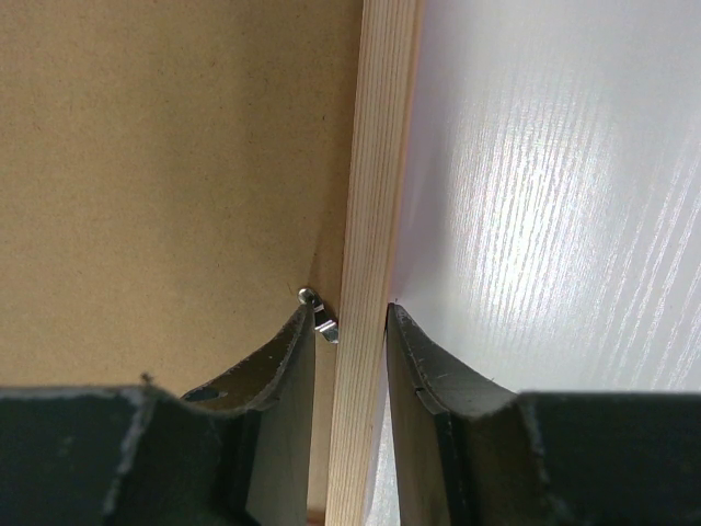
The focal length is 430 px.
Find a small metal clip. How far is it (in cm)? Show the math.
Position in the image: (324, 323)
Endpoints: (301, 289), (337, 342)
Apparent size = √((337 - 301)² + (342 - 289)²) = 64 px
Physical size ≈ 2.4 cm
Depth = focal length · physical size / apparent size = 430 · 2.4 / 64 = 16.1 cm
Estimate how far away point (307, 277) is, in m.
0.152
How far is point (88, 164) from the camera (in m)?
0.146
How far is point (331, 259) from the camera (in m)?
0.150
